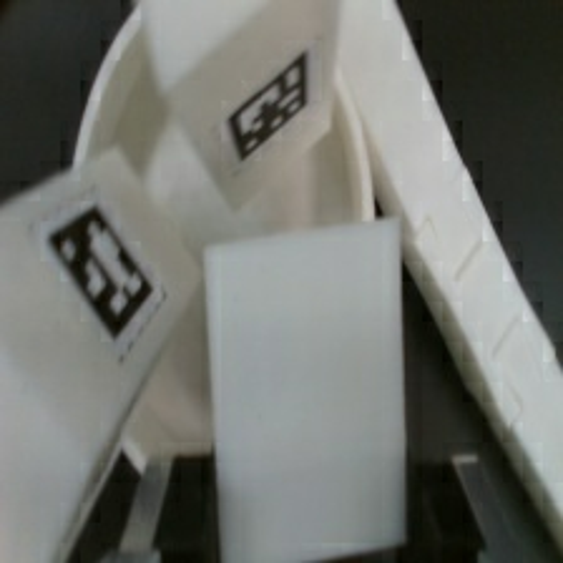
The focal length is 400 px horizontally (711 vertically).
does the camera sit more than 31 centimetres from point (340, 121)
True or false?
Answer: false
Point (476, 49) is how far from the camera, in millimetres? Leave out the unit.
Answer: 163
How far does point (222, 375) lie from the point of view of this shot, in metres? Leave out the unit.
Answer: 0.080
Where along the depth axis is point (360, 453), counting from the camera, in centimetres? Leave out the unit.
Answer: 8.1
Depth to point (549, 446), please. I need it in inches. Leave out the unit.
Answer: 5.6
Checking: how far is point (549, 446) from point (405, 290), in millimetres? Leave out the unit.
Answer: 59
